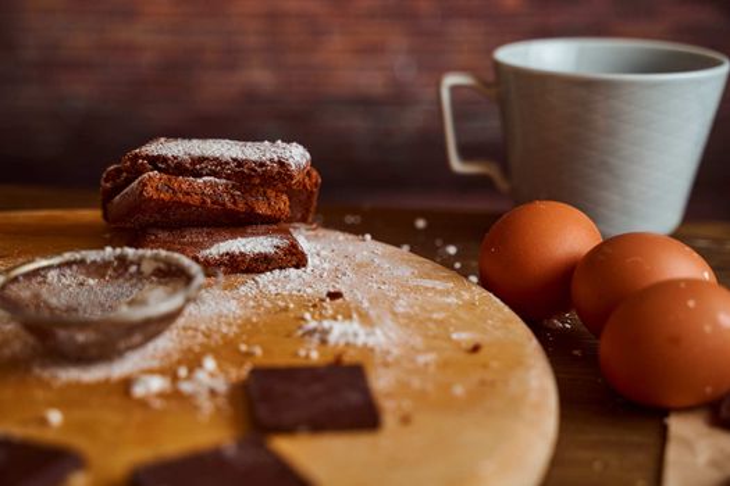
Prompt: Estimate the camera's range to the dark chocolate square @ (310, 399). A rough figure will do.
Response: 0.49 meters

Prompt: Depth estimate for the brown egg @ (629, 272), please. A rough figure will do.
Response: 0.56 meters

Prompt: Depth of the white ceramic mug from the viewer? A rough figure will do.
Response: 0.68 meters

Prompt: Compared with the spot at pixel (619, 131), is the spot at pixel (458, 374) closer to the camera? Return a boolean.
Response: true

Prompt: what depth is the stacked chocolate cake at
A rough figure will do.
Response: 0.61 meters

Prompt: What's the distance to the spot at pixel (530, 170) from the camera position? A rough figure will do.
Response: 0.71 meters

Prompt: How far away does the spot at pixel (502, 342) sit from the point where this was shot? A rough figure will do.
Response: 0.54 meters

